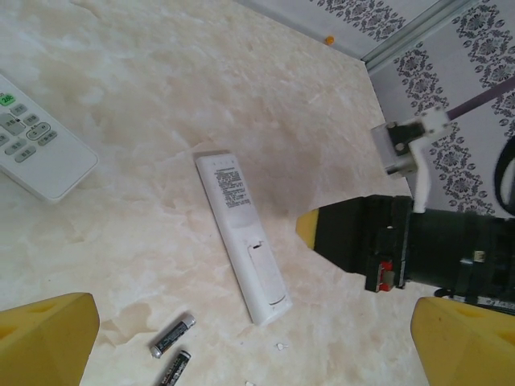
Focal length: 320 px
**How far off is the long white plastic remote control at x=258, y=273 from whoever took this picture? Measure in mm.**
321

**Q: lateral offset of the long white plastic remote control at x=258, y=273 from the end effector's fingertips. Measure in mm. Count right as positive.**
+4

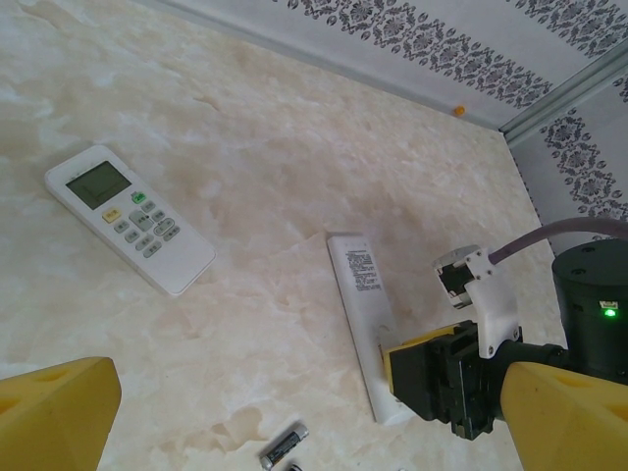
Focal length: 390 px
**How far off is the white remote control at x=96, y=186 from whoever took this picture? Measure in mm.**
290

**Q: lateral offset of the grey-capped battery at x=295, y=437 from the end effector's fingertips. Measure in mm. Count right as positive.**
-11

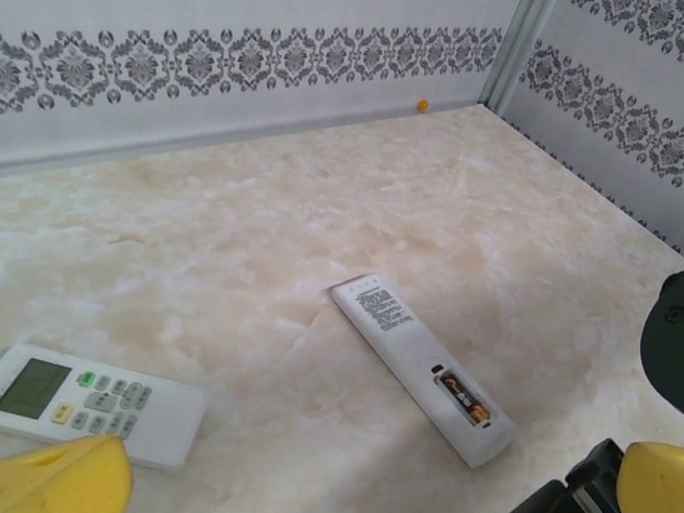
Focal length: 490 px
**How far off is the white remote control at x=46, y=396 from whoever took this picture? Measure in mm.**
300

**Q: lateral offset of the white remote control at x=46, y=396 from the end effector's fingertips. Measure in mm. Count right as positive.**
-201

